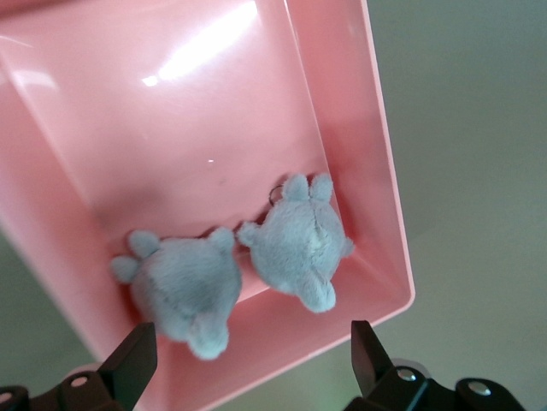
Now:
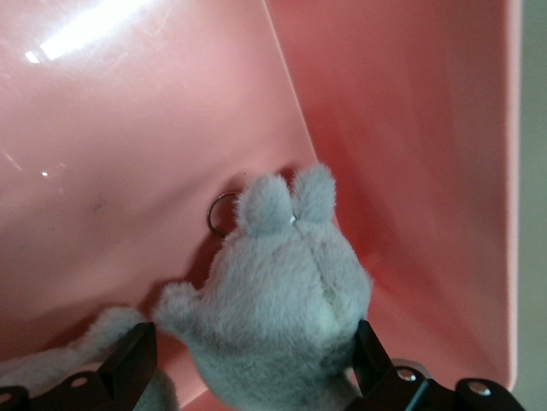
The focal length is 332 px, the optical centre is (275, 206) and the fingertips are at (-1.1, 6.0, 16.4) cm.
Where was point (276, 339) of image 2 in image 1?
[290, 242]
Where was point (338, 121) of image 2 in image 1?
[338, 154]
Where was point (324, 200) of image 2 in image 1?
[325, 191]
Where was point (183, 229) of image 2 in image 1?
[256, 198]
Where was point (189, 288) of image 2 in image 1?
[255, 224]
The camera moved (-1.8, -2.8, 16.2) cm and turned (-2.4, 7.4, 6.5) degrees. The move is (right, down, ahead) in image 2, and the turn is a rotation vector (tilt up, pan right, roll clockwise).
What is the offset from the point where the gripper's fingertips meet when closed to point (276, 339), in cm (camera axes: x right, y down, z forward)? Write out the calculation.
Match in image 1: (290, 242)
Lens distortion: small
With the camera's turn undone = (290, 242) rotated by (2.4, -7.4, -6.5) degrees = (250, 229)
Shift in y = 229 − 339 = -110 px
Pixels from centre = 229 − 206 = 23 px
Depth = (focal length × move down − pixels from centre × move ahead) / shift = (332 × (-2.8) − 23 × 16.2) / (-110) = (-929.6 − 372.6) / (-110) = -1302.2 / (-110) = 11.8 cm
Right of the camera = (x − centre x) × depth / focal length = (276 − 275) × 11.8 / 332 = 0.0 cm
Down from the camera = (y − centre y) × depth / focal length = (339 − 206) × 11.8 / 332 = 4.7 cm
From the fingertips = (right, down, depth) − fingertips = (0.0, 4.7, 11.8) − (-1.1, 6.0, 16.4) = (1.1, -1.3, -4.6) cm
If I closed now, would that point be between the fingertips? maybe
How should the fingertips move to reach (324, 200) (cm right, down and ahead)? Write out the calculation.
Match in image 1: (325, 191)
Lens distortion: small
With the camera's turn undone = (325, 191) rotated by (2.4, -7.4, -6.5) degrees = (279, 174)
Shift in x = 279 − 324 = -45 px
Pixels from centre = 279 − 275 = 4 px
Depth = (focal length × move right − pixels from centre × move ahead) / shift = (332 × (-1.8) − 4 × 16.2) / (-45) = (-597.6 − 64.8) / (-45) = -662.4 / (-45) = 14.7 cm
Right of the camera = (x − centre x) × depth / focal length = (324 − 275) × 14.7 / 332 = 2.2 cm
Down from the camera = (y − centre y) × depth / focal length = (200 − 206) × 14.7 / 332 = -0.3 cm
From the fingertips = (right, down, depth) − fingertips = (2.2, -0.3, 14.7) − (-1.1, 6.0, 16.4) = (3.3, -6.3, -1.7) cm
If I closed now, would that point be between the fingertips? no
